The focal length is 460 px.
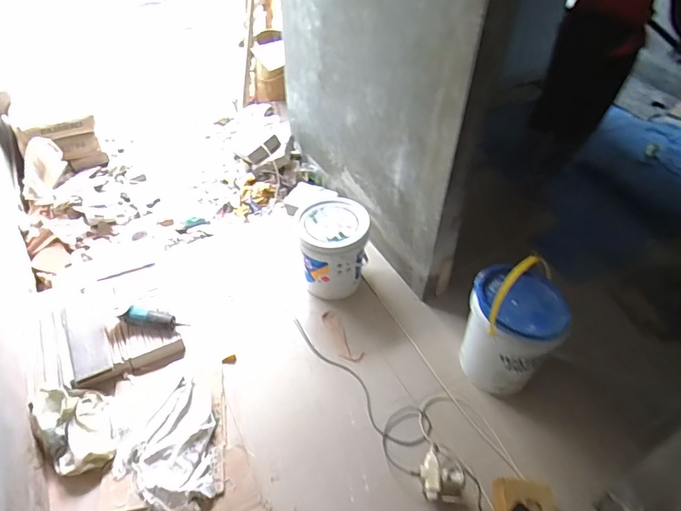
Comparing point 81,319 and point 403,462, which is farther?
point 81,319

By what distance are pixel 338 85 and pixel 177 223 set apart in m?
1.039

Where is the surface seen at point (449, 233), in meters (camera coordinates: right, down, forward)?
(0.396, -0.081, 1.658)

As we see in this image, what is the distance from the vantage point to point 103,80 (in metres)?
2.463

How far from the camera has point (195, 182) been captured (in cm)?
240.7

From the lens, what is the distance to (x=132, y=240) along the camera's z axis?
83.62 inches

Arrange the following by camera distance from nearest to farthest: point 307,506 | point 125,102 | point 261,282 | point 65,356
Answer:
point 307,506 → point 65,356 → point 261,282 → point 125,102

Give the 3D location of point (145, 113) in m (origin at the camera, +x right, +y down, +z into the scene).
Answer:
(-1.105, -0.802, 2.552)

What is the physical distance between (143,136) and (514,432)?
2264 mm

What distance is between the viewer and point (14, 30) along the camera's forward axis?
2.070 metres

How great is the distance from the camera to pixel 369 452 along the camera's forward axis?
1504 mm

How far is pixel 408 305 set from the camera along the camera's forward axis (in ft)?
6.264

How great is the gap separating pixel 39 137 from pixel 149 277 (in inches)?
33.87

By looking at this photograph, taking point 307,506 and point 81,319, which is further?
point 81,319

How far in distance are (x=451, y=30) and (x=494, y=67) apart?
0.238 meters

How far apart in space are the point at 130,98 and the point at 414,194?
1816mm

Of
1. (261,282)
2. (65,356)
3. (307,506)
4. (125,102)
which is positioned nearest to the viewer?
(307,506)

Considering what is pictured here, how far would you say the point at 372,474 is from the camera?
4.800 feet

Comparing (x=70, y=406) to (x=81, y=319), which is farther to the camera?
(x=81, y=319)

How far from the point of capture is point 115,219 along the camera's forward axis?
2.201 meters

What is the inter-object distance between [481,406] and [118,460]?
4.073 feet

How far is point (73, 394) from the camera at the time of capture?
1.530 m

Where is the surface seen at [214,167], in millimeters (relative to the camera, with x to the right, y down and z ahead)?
(-688, -481, 2477)
